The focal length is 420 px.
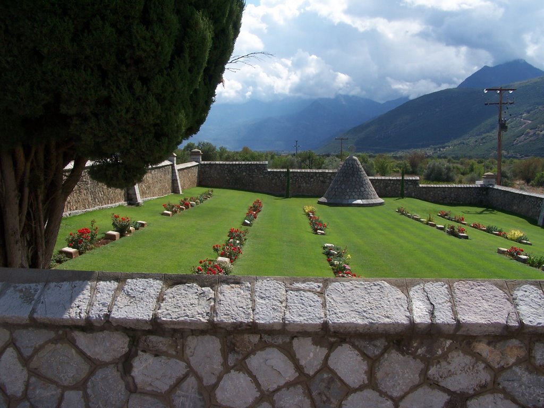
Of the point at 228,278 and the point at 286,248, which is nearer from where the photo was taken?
the point at 228,278

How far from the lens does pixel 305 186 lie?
30047 mm

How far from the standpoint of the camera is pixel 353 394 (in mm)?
2574

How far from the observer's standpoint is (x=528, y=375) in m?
2.56

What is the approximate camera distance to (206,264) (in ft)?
23.9

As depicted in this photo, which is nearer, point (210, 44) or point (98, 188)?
point (210, 44)

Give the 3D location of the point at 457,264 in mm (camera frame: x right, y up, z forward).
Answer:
(4511, -1465, 10305)

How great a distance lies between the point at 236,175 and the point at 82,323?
27.7m

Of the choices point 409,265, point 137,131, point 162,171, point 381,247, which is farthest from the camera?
point 162,171

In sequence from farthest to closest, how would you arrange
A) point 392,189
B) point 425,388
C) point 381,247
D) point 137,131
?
point 392,189 > point 381,247 > point 137,131 > point 425,388

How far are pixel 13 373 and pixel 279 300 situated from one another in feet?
5.81

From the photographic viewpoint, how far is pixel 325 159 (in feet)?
167

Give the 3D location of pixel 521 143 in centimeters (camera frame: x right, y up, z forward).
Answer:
(3977, 970, 6762)

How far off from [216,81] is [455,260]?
8447 mm

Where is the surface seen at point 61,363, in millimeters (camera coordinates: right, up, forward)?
(-1335, -1008, 2688)

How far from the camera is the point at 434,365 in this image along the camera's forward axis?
2.57 m

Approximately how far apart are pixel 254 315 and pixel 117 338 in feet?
2.91

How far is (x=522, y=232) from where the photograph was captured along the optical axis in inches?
660

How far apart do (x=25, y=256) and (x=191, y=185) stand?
76.7ft

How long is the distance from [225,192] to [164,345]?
23931 millimetres

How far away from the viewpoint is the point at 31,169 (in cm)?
419

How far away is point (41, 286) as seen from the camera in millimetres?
2814

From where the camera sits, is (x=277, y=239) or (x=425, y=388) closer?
(x=425, y=388)
